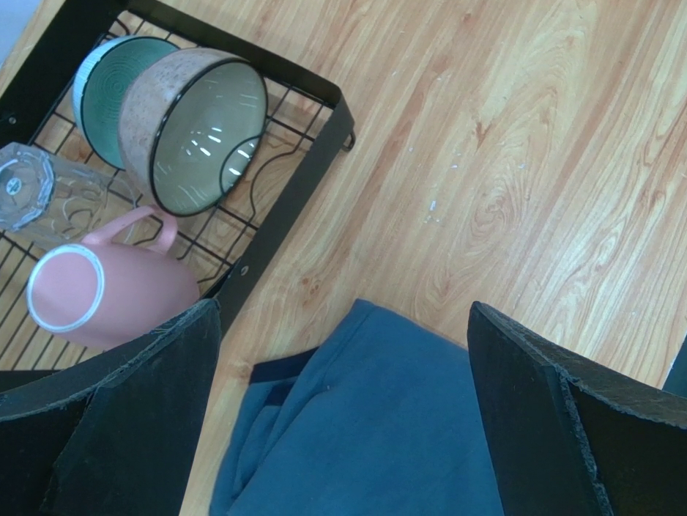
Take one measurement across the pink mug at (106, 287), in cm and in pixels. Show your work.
Real size ≈ 10.3 cm
Edge pixels: (35, 322), (170, 256)
Apparent size = √((170 - 35)² + (322 - 256)²) = 150 px
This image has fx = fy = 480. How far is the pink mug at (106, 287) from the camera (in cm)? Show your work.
Depth = focal length · real size / apparent size = 480 · 10.3 / 150 = 33.0 cm
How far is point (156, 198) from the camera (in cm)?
33.6
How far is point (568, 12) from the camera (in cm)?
40.7
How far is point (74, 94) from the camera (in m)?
0.36
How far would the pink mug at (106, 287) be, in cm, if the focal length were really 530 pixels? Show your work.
Depth = focal length · real size / apparent size = 530 · 10.3 / 150 = 36.4 cm
